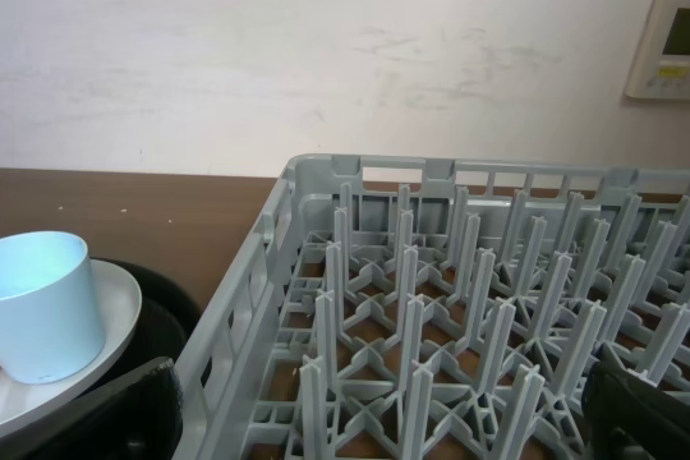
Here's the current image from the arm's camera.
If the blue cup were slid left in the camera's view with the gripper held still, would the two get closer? no
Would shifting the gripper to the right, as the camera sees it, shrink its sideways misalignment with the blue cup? no
